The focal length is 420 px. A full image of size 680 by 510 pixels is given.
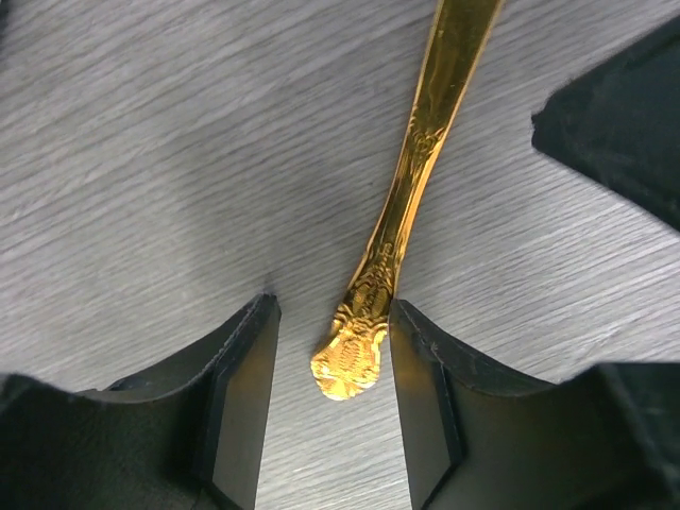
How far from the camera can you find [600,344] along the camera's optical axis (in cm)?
16.7

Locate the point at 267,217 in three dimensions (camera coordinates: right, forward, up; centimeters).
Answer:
(-2.5, 14.2, 1.4)

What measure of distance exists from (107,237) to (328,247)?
0.07m

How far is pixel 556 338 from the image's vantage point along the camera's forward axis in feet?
0.54

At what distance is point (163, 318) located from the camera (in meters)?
0.15

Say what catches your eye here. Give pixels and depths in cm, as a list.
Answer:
- gold utensil (409, 181): 13.8 cm

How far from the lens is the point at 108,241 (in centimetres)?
14.2

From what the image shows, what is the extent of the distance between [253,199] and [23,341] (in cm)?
10.3

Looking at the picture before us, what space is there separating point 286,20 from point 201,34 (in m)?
0.03

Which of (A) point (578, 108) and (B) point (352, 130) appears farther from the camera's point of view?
(B) point (352, 130)

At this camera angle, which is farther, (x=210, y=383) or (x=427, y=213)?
(x=427, y=213)

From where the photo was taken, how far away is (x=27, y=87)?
12.4 cm

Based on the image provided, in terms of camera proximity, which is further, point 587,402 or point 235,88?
point 235,88

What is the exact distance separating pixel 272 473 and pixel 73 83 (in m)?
0.17

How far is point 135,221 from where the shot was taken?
14.0 centimetres

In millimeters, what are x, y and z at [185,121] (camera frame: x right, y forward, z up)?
(-49, 130, 42)

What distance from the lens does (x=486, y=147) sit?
0.14m

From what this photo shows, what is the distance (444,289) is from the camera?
0.15m
